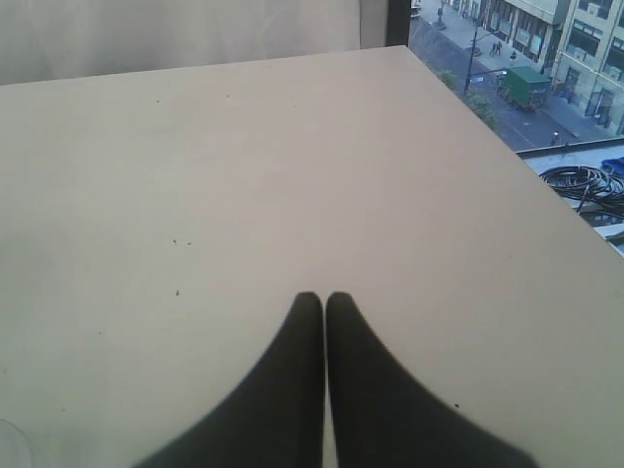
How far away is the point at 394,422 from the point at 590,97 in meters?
2.09

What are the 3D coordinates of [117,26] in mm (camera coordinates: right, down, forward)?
(-281, -301, 695)

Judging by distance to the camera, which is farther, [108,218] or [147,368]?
[108,218]

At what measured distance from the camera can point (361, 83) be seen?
667 mm

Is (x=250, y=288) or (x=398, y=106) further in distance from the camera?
(x=398, y=106)

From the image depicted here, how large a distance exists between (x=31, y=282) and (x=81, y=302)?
5.0cm

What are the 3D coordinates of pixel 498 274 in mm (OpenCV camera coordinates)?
(143, 31, 377)

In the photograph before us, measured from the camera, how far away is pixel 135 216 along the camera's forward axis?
0.43 m

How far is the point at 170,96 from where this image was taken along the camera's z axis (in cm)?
63.4

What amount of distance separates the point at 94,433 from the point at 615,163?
210.6 centimetres

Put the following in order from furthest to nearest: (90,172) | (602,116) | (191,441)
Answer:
(602,116) > (90,172) > (191,441)

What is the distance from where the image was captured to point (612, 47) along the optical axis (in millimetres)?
1666

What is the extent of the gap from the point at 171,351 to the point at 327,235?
0.16 meters

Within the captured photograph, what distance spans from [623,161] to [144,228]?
2024 mm

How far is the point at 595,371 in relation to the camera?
311mm

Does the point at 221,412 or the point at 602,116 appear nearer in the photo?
the point at 221,412

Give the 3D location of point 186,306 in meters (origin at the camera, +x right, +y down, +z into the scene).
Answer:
(-0.090, 0.052, 0.353)

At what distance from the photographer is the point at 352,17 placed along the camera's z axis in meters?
0.78

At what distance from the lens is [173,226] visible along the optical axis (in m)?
0.42

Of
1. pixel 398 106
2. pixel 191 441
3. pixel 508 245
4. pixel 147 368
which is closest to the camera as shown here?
pixel 191 441

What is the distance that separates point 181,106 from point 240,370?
1.329 ft

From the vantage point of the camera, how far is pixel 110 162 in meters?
0.51

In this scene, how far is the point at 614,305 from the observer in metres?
0.35
